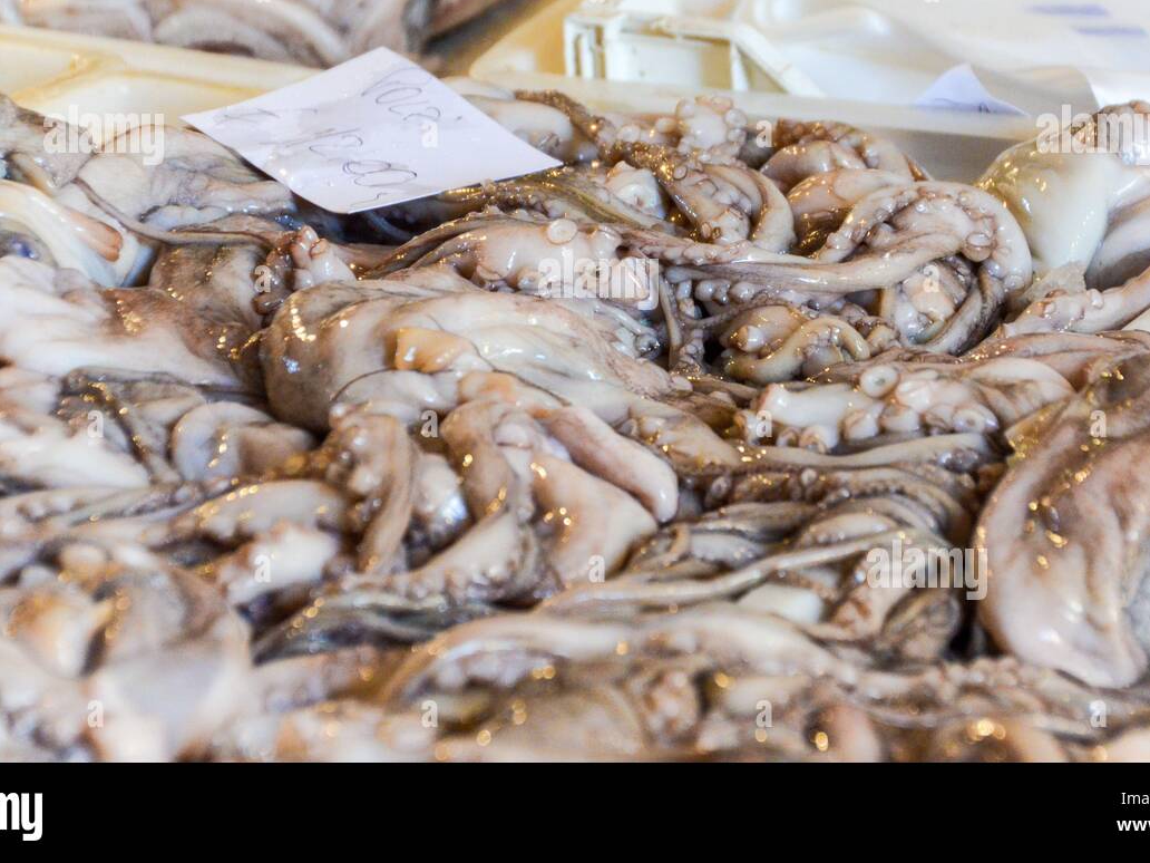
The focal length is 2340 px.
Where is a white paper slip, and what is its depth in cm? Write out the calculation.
Position in the image: (371, 136)
Endpoints: (186, 118), (556, 162)
Apparent size = sqrt((556 - 186)**2 + (162 - 118)**2) = 373 px
Physical size ~ 11.0 cm
Depth = focal length * physical size / apparent size = 2340 * 11.0 / 373 = 69.0 cm
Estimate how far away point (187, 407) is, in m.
0.558
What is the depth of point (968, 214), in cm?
63.6
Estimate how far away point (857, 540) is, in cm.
51.0
